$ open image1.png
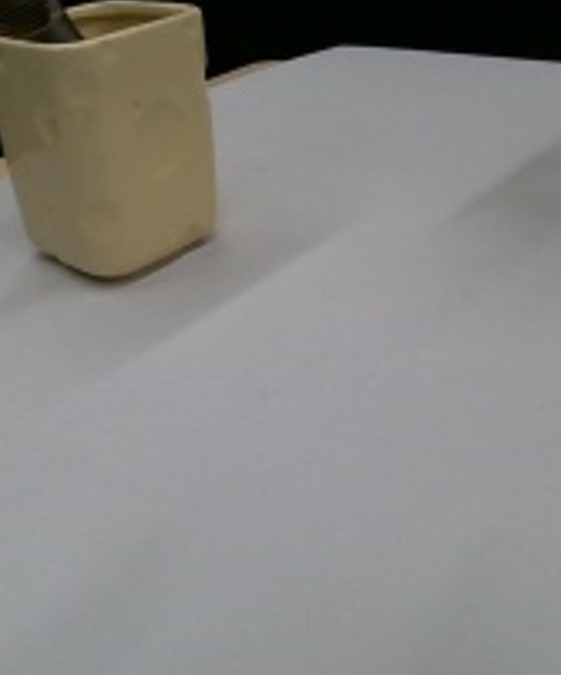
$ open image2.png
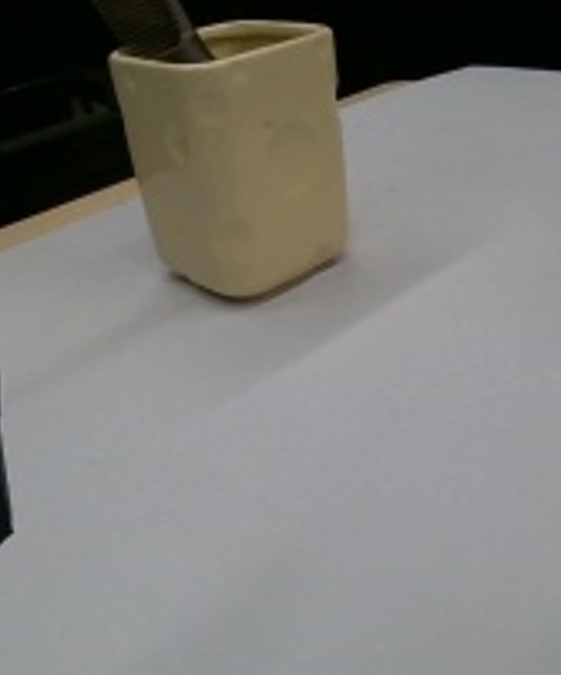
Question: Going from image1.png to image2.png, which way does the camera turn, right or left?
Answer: left

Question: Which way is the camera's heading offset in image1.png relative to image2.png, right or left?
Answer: right

